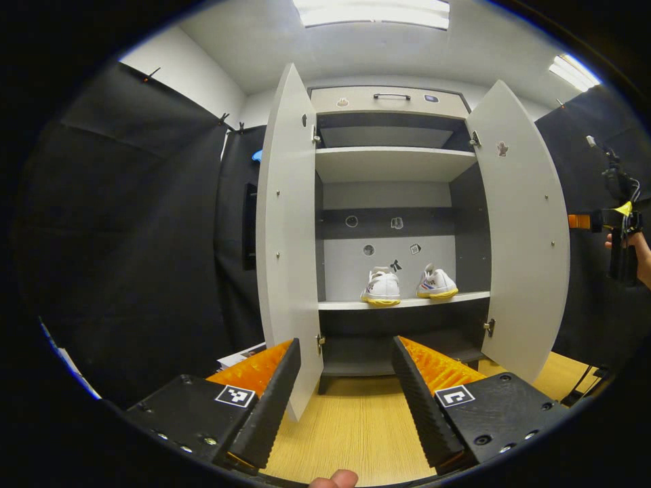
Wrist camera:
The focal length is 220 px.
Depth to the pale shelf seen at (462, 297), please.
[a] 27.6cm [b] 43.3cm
b
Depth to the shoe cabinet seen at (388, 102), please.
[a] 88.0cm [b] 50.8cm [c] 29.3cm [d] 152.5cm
b
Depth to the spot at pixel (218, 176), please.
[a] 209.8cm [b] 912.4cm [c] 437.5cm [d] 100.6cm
d
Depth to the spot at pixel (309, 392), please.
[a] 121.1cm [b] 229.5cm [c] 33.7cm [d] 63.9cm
c
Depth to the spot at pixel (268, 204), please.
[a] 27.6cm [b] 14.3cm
a
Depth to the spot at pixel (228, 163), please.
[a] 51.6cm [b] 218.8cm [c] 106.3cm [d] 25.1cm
c
